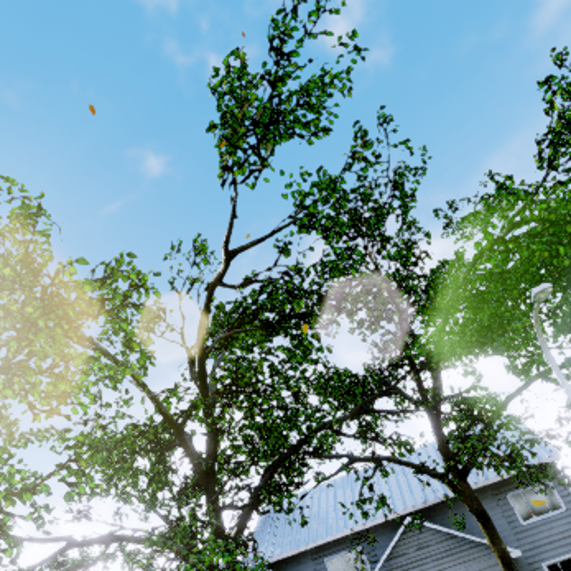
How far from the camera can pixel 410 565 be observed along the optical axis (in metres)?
21.1

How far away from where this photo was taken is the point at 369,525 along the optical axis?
24290 mm

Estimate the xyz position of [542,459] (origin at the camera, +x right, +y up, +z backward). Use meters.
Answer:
(11.34, -7.89, -23.63)

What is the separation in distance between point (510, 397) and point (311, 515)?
46.4ft

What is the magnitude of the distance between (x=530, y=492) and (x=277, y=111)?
2151 cm

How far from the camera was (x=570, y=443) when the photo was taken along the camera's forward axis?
42.8ft

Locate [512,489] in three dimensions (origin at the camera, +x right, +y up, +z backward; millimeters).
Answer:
(10244, -9398, -23944)

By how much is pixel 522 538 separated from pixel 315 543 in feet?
30.2

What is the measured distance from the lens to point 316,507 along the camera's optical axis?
28.1 meters

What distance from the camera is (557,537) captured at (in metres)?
22.7

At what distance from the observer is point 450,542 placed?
2109 cm

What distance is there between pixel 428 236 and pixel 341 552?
18.0m

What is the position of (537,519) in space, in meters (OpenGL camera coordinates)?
(11.02, -10.41, -23.17)

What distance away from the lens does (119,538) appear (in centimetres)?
1339

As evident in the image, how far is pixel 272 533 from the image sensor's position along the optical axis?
27.3m

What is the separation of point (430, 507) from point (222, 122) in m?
21.2

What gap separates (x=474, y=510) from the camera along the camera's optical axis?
16907 mm
